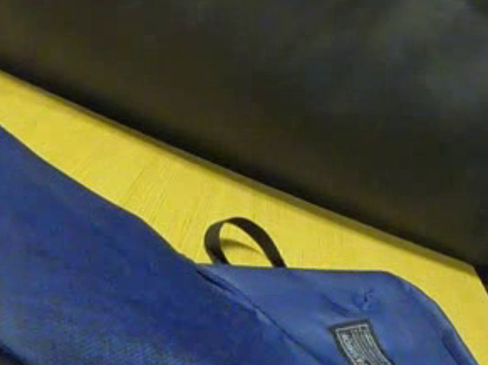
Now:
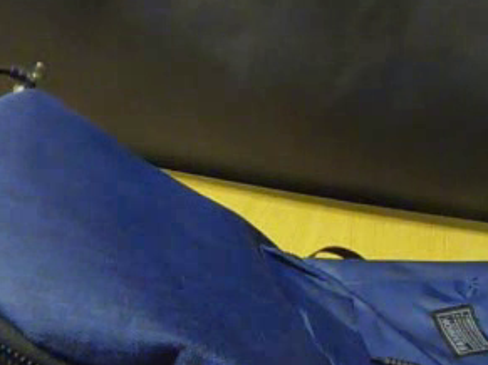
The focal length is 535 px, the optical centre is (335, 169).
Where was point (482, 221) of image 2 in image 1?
[378, 229]
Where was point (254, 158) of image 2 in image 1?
[170, 112]
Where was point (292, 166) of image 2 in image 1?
[209, 131]
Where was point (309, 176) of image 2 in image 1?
[224, 146]
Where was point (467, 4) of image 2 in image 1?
[441, 19]
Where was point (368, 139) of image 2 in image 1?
[294, 123]
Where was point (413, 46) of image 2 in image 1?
[374, 43]
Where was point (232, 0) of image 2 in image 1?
out of view
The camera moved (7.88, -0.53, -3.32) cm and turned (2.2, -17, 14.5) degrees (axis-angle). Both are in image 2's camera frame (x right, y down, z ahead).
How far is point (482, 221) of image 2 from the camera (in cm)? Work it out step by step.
In image 1: (378, 229)
Lens distortion: too large to triangulate
Depth by eye ~ 65.2 cm
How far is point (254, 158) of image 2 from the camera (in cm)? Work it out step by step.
In image 1: (170, 112)
Lens distortion: too large to triangulate
Depth by eye ~ 63.4 cm
